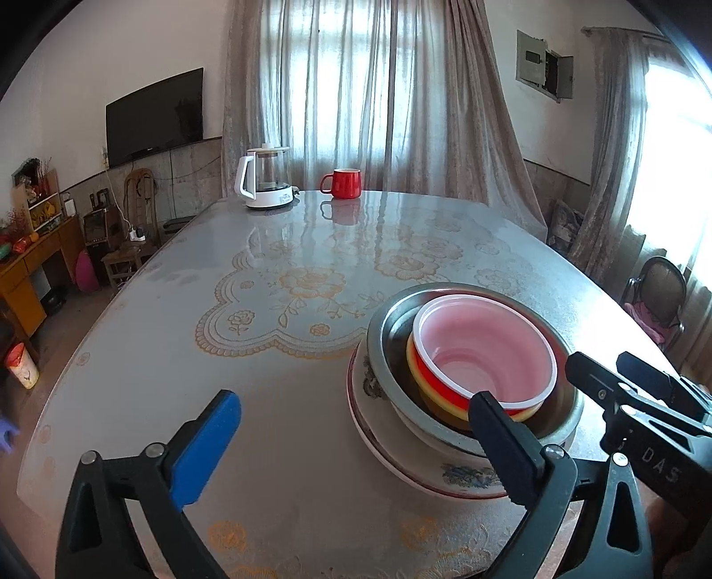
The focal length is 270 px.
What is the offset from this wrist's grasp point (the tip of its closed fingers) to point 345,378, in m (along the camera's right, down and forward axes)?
(-0.007, 0.020, 0.084)

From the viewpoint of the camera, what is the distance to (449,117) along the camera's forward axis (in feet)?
4.674

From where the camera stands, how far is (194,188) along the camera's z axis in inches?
64.13

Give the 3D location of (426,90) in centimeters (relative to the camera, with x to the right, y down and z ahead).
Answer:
(47.3, -145.2, 132.6)

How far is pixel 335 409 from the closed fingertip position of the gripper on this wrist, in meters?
0.071

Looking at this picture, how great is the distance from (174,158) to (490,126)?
2274 mm

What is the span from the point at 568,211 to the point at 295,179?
7.997 ft

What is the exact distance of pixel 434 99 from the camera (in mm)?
1362

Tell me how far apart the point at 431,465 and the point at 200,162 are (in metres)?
2.143

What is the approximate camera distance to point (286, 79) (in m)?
1.238

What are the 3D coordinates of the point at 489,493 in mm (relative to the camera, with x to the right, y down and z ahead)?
(67, 91, 101)

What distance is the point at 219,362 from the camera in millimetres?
217

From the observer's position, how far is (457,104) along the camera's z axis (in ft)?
4.416

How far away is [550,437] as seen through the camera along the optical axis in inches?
4.50

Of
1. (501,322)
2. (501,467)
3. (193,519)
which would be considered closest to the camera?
(501,467)

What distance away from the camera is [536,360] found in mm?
171

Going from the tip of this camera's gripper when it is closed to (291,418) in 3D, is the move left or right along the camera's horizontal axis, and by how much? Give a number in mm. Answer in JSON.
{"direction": "left", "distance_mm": 44}

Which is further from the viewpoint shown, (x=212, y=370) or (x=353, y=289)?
(x=353, y=289)

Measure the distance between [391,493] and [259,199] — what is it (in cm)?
63.4

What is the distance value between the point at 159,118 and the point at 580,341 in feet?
7.988

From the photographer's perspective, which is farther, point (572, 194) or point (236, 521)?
point (572, 194)

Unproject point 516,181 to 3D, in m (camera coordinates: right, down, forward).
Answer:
(1.208, -0.955, 1.611)

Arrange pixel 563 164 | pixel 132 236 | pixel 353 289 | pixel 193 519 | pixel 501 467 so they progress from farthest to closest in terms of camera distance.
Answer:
pixel 563 164, pixel 132 236, pixel 353 289, pixel 193 519, pixel 501 467

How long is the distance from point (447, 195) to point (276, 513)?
197.0cm

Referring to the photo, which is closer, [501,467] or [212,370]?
[501,467]

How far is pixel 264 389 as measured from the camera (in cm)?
19.9

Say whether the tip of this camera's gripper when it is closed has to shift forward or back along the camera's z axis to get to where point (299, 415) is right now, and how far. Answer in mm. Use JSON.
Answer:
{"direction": "forward", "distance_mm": 53}
